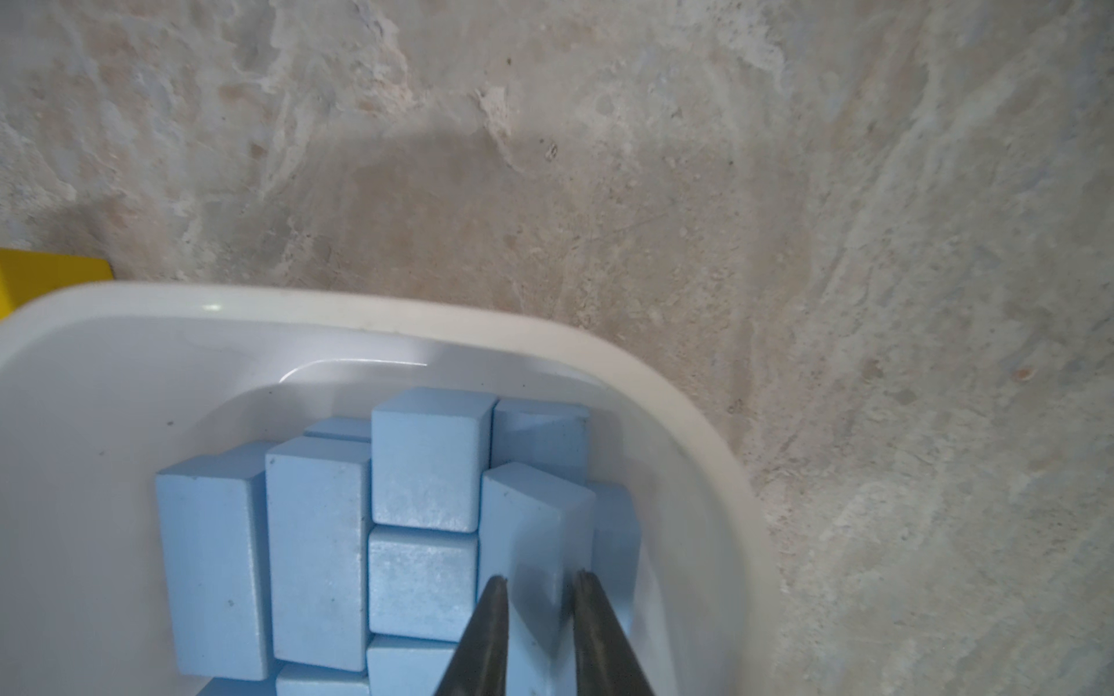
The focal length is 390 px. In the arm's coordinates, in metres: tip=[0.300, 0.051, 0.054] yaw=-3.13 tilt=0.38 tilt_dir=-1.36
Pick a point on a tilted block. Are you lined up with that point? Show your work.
Tilted block: pixel (530, 511)
Going straight down, the gripper lands at: (542, 592)
Error right in the image ≈ -0.003 m
Error up in the image ≈ 0.018 m
Image right, in the arm's axes = (cos(yaw), sin(yaw)) = (cos(-3.13), sin(-3.13)) = (-1.000, -0.012)
Image up, in the arm's axes = (-sin(yaw), cos(yaw)) = (0.012, -1.000)
Move = error right × image right + error up × image up = -0.003 × (-1.000, -0.012) + 0.018 × (0.012, -1.000) = (0.003, -0.018) m
Goal = tip + move = (0.300, 0.051) + (0.003, -0.018) = (0.303, 0.033) m
Length of the move = √(0.003² + (-0.018)²) = 0.018 m
Lined up (within 0.02 m)? 0.018 < 0.02, so yes
